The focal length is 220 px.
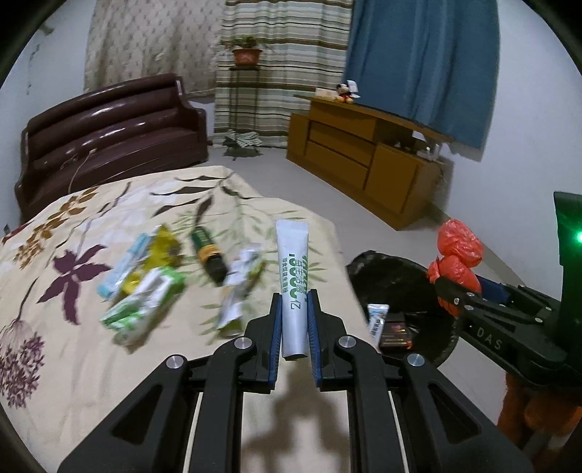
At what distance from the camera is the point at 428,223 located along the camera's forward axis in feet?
5.068

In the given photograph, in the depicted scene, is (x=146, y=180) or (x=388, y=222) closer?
(x=146, y=180)

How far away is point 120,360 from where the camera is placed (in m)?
0.126

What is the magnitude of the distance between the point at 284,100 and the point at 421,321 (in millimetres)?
2401

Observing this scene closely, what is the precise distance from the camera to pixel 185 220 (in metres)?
0.273

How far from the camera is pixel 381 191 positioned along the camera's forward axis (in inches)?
54.76

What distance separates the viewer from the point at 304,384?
0.143 meters

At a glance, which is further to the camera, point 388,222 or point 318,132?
point 318,132

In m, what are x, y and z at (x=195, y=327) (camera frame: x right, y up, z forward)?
(-0.084, -0.070, 0.168)

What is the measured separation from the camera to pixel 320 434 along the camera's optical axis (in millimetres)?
113

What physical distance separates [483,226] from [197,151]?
2522 millimetres

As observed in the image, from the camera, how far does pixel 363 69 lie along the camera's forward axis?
1532 mm

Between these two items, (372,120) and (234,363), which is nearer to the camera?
(234,363)

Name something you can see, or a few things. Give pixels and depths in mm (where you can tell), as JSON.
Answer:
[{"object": "flowered bed cover", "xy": [72, 364]}, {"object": "green bottle", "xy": [209, 254], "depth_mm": 208}, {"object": "blue curtain", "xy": [422, 62]}, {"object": "wooden cabinet", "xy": [367, 156], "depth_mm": 1375}, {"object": "dark brown sofa", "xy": [109, 138]}, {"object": "red bag", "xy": [456, 258], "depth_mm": 162}]

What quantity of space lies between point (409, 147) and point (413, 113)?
0.477 metres

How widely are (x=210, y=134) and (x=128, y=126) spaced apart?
3.413 ft

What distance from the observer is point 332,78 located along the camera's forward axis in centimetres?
184.6

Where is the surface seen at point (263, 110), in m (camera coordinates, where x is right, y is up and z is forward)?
(-0.332, 1.443, 2.073)
